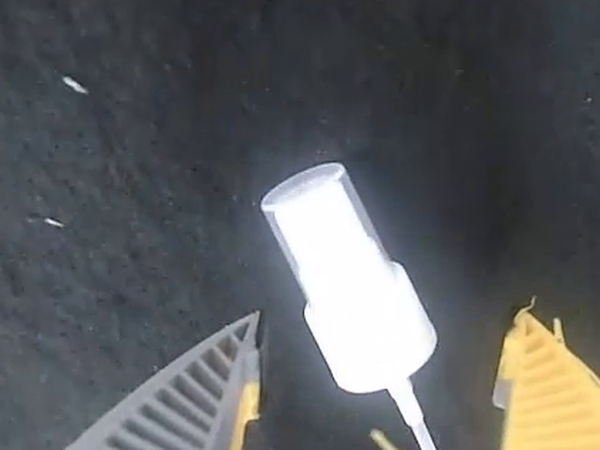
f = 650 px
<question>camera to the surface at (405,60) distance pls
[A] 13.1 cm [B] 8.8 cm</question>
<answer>[A] 13.1 cm</answer>
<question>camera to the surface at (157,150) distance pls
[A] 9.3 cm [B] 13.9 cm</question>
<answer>[B] 13.9 cm</answer>
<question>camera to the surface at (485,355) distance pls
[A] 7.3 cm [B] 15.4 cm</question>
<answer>[B] 15.4 cm</answer>
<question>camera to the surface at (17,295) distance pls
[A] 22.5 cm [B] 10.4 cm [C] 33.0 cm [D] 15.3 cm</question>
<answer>[D] 15.3 cm</answer>
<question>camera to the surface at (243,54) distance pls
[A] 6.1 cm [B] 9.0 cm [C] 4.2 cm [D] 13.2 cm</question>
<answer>[D] 13.2 cm</answer>
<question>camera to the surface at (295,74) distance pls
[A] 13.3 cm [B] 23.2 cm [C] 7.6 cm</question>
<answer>[A] 13.3 cm</answer>
